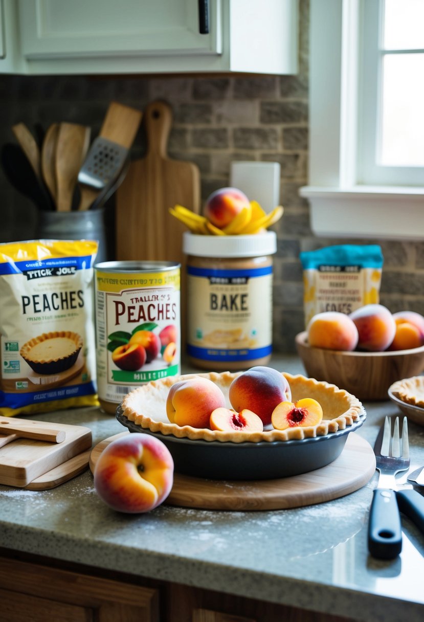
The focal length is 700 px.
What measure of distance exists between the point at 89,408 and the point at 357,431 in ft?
1.54

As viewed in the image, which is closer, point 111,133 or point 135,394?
point 135,394

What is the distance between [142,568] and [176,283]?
1.73ft

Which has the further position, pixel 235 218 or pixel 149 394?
pixel 235 218

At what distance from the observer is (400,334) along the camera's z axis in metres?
1.28

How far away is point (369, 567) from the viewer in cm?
72

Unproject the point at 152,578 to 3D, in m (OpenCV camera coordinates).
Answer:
(-0.07, 0.31, 0.82)

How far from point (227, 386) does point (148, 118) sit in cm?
76

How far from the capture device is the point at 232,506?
84 cm

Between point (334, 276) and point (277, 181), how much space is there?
27 centimetres

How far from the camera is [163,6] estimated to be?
4.13 ft

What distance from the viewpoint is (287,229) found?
5.15 ft

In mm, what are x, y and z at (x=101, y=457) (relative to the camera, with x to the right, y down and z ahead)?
(-126, 165, 791)

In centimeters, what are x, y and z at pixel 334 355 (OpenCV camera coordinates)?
(21, 8, 123)

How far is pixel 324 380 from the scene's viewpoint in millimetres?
1276

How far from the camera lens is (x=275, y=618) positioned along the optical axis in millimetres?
792

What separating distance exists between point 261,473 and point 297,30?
985mm

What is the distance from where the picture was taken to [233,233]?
1.40 m

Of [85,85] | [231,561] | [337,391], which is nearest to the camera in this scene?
[231,561]

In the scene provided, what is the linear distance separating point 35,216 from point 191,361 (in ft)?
1.93

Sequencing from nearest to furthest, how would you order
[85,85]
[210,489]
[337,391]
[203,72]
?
[210,489], [337,391], [203,72], [85,85]

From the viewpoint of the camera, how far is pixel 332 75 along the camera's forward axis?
144cm

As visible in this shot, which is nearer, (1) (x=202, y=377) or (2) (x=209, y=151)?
(1) (x=202, y=377)
